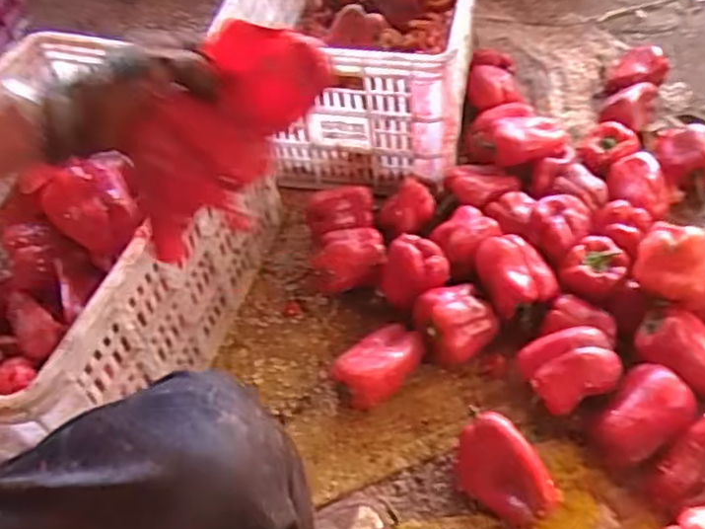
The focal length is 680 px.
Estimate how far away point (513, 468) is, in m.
0.759
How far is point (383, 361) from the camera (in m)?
0.859
